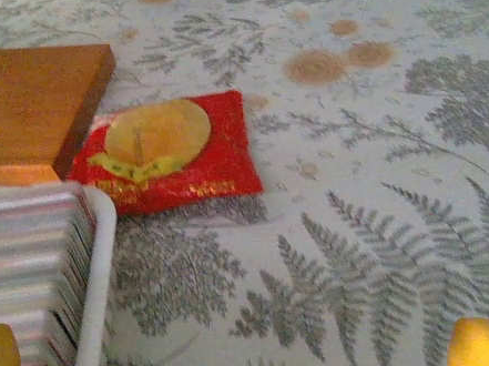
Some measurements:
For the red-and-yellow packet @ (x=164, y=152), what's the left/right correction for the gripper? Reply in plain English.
Looks like 1.3 in left.

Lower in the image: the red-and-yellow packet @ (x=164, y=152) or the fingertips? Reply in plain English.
In the image, the fingertips appear lower than the red-and-yellow packet @ (x=164, y=152).

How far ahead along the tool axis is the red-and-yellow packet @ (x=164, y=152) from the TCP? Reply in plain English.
Close to 5.8 in.

